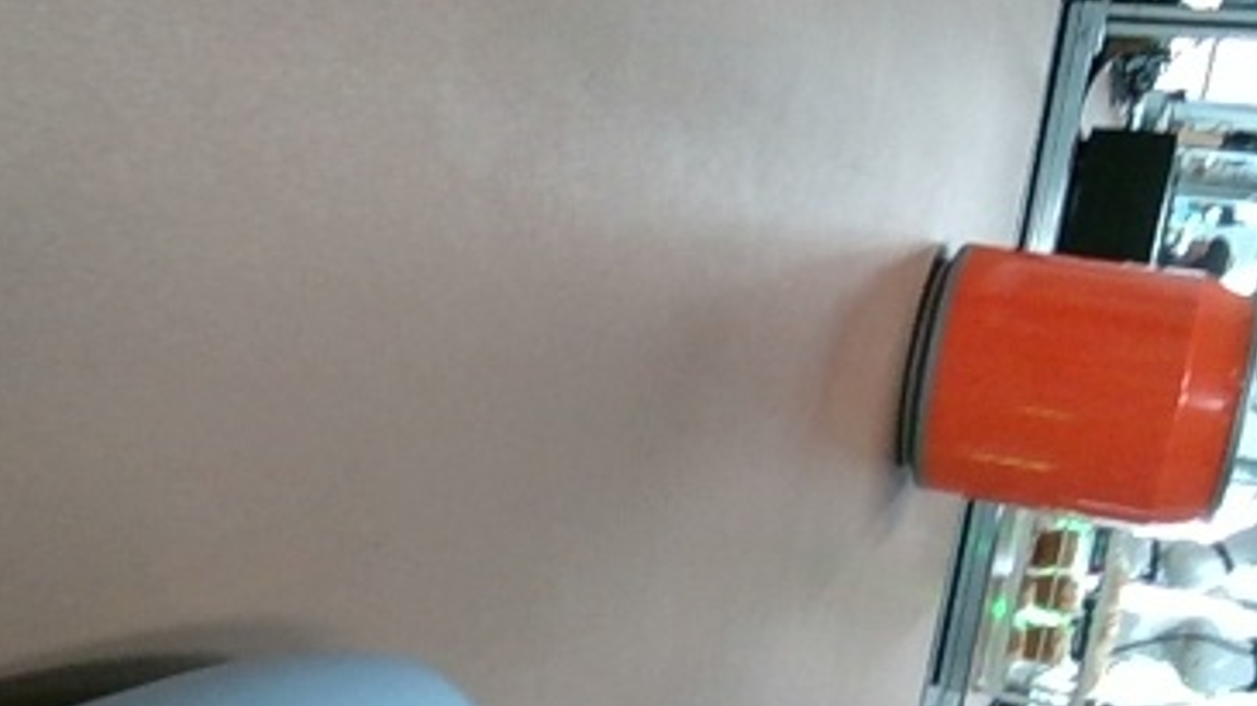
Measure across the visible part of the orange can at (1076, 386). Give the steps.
Physical size ~ 16.9 cm
Endpoints: (1056, 508), (1097, 260)
Apparent size = sqrt((1097 - 1056)**2 + (508 - 260)**2) = 251 px
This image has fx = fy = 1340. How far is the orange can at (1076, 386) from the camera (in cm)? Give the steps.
Distance from the camera = focal length * physical size / apparent size = 1340 * 16.9 / 251 = 90.2 cm
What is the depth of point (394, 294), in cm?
28.2
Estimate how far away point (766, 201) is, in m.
0.516
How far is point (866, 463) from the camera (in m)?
0.835
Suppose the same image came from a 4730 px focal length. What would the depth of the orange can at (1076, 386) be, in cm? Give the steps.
Distance from the camera = focal length * physical size / apparent size = 4730 * 16.9 / 251 = 318.5 cm
